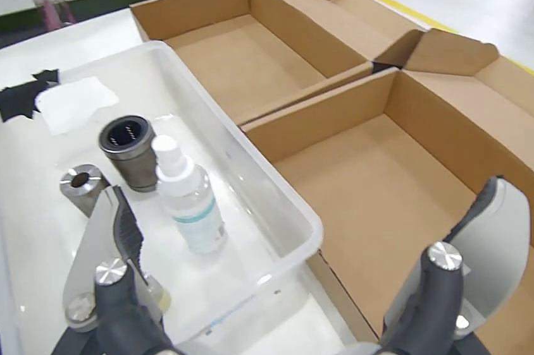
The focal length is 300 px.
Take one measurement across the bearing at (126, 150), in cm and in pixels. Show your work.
Real size ≈ 7.5 cm
Edges: (125, 116), (129, 187)
Apparent size = sqrt((129 - 125)^2 + (187 - 116)^2) = 71 px
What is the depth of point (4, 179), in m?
0.254
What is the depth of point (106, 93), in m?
0.342
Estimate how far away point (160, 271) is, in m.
0.287
